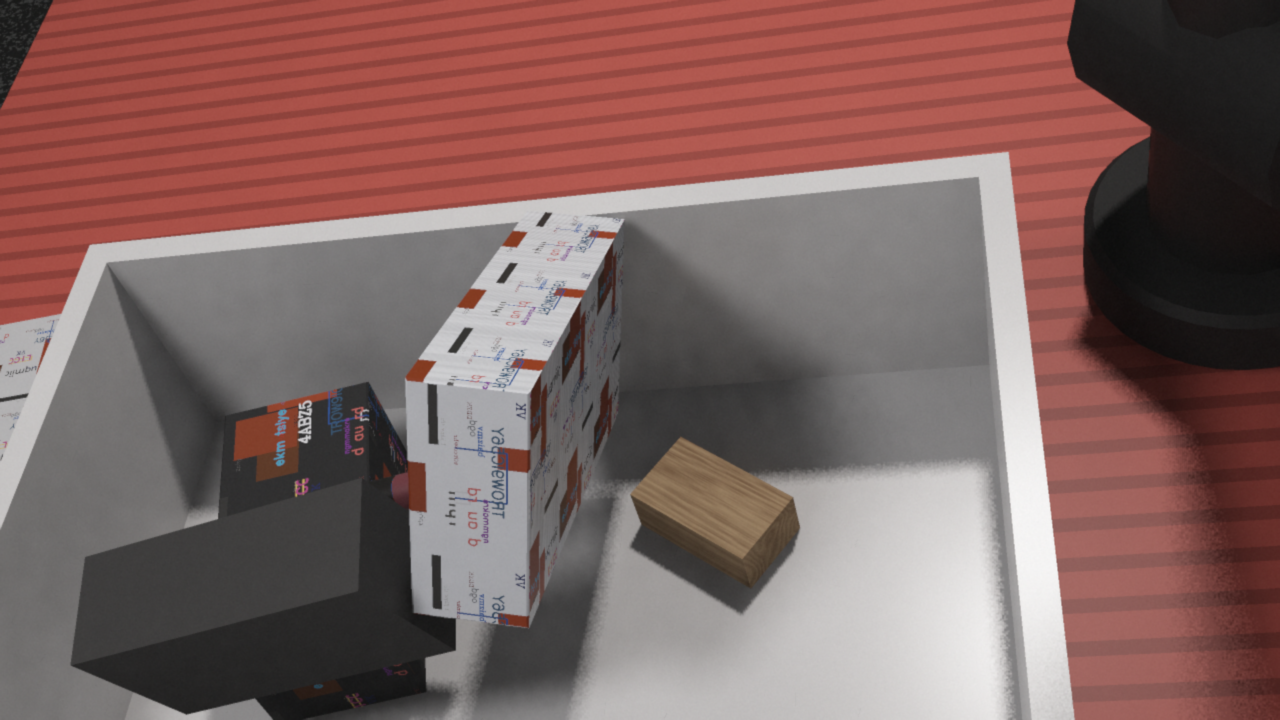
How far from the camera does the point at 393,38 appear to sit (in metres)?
0.938

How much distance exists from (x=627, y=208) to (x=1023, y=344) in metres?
0.174

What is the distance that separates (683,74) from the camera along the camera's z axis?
85.8 centimetres

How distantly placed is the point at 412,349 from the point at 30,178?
36.1 centimetres

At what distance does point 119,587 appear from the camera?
0.533 metres

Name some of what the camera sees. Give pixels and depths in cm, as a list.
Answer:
- block [716, 511]: 63.3 cm

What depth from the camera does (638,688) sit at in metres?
0.615

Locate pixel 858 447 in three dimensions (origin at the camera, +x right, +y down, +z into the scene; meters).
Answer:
(0.096, 0.038, 0.668)

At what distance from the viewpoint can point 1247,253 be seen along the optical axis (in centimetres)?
63.3

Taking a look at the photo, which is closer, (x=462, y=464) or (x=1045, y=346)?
(x=462, y=464)

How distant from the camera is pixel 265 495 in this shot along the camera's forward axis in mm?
628

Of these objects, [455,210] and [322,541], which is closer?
[322,541]

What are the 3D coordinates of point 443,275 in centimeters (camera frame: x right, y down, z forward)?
(-8.5, -3.7, 66.1)

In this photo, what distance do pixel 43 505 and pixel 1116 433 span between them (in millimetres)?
444

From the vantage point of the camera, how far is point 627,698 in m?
0.613

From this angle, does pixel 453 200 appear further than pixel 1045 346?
Yes

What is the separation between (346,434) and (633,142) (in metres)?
0.270

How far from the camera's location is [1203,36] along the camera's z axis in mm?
562
